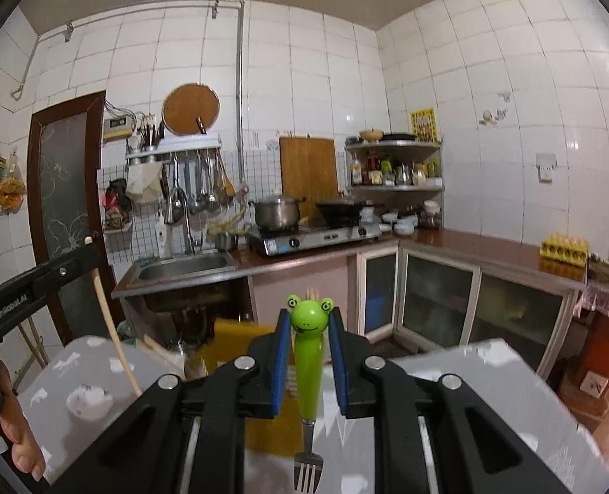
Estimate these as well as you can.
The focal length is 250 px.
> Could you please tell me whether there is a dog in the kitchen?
No, there is no dog in view.
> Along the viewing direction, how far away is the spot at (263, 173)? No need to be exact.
1.6 m
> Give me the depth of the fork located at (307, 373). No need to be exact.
0.1 m
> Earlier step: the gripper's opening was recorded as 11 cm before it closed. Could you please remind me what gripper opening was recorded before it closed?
The recorded gripper opening was 11 cm.
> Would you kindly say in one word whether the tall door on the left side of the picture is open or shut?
Shut
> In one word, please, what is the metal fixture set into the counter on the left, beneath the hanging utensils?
Sink
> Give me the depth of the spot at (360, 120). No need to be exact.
1.9 m
